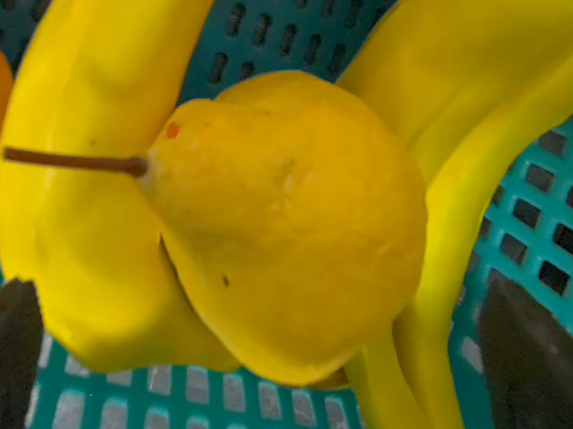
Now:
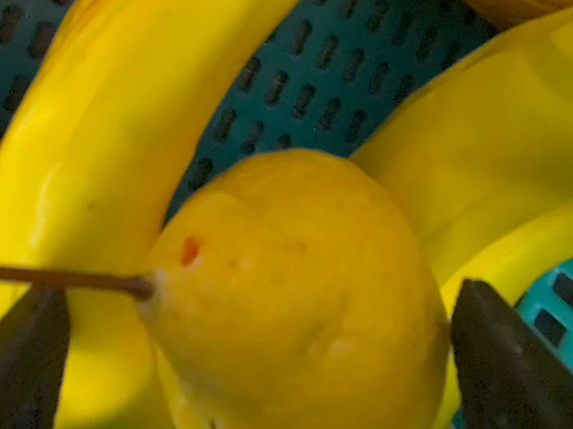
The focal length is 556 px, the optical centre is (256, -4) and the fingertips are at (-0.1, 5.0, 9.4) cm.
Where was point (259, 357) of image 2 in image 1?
[243, 191]
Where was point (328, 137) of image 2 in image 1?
[312, 69]
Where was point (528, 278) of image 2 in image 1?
[501, 167]
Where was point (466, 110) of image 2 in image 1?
[432, 9]
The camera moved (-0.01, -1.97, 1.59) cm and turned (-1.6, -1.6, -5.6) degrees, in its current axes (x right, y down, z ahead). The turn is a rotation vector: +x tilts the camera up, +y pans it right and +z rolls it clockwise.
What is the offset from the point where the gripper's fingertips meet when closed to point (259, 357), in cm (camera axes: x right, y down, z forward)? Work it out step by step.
Match in image 1: (243, 191)
Lens distortion: small
With the camera's turn undone = (243, 191) rotated by (1.6, 1.6, 5.6) degrees = (241, 172)
Disparity in y = 172 - 357 = -185 px
Pixels from centre = 172 - (-4) = 176 px
Depth = (focal length * move down - pixels from centre * move ahead) / disparity = (556 * (-1.97) - 176 * 1.59) / (-185) = (-1095.32 - 279.84) / (-185) = -1375.16 / (-185) = 7.4 cm
Right of the camera: about 0.0 cm
Down from the camera: about 4.6 cm
From the fingertips = (right, down, depth) - fingertips = (0.0, 4.6, 7.4) - (-0.1, 5.0, 9.4) = (0.1, -0.4, -2.0) cm
If I closed now, would that point be between the fingertips? maybe
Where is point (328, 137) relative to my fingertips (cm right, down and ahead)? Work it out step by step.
Match in image 1: (312, 69)
Lens distortion: small
With the camera's turn undone = (312, 69) rotated by (1.6, 1.6, 5.6) degrees = (321, 59)
Disparity in y = 59 - 137 = -78 px
Pixels from centre = 59 - (-4) = 63 px
Depth = (focal length * move down - pixels from centre * move ahead) / disparity = (556 * (-1.97) - 63 * 1.59) / (-78) = (-1095.32 - 100.17) / (-78) = -1195.49 / (-78) = 15.3 cm
Right of the camera: about 2.0 cm
Down from the camera: about 3.7 cm
From the fingertips = (right, down, depth) - fingertips = (2.0, 3.7, 15.3) - (-0.1, 5.0, 9.4) = (2.1, -1.3, 5.9) cm
If I closed now, would that point be between the fingertips? no
